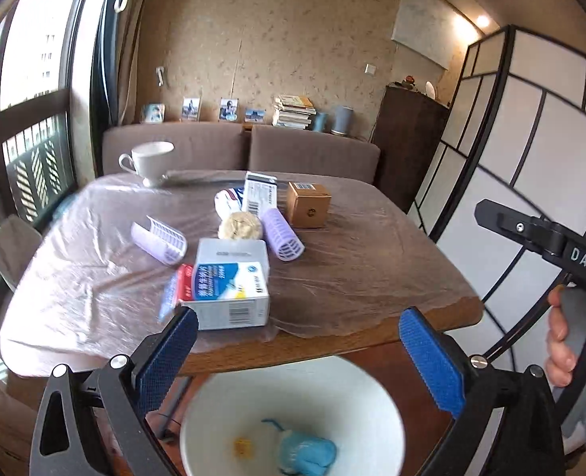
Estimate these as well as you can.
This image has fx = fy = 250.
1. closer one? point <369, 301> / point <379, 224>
Point <369, 301>.
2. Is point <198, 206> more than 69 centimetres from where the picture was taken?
Nope.
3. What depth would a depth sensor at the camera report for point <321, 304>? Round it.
27 centimetres.
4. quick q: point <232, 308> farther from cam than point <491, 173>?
Nope.
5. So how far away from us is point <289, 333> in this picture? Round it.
23 centimetres.
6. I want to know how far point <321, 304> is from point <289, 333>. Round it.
6 centimetres.
